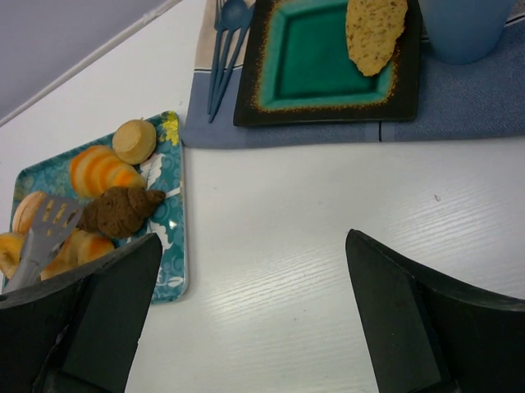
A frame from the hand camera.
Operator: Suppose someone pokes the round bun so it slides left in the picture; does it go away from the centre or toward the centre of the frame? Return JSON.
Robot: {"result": "away from the centre"}
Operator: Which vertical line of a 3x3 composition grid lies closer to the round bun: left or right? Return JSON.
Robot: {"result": "left"}
